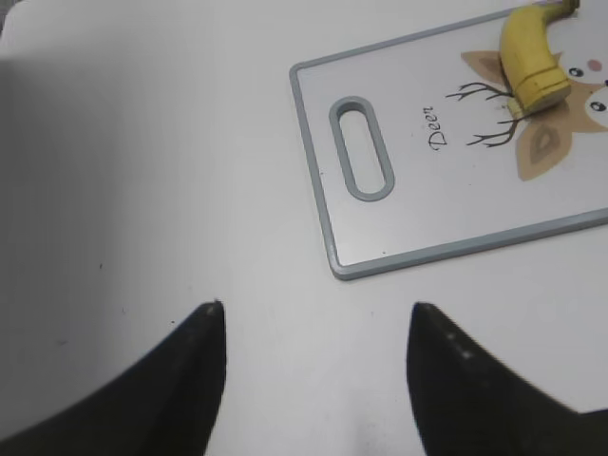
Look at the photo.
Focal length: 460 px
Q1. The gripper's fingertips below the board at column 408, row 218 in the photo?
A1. yep

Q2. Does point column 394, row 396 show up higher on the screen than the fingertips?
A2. nope

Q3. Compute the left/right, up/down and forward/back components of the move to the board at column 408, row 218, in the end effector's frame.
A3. 7.4 cm right; 5.7 cm down; 23.3 cm forward

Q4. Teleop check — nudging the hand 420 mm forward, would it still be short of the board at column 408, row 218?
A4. nope

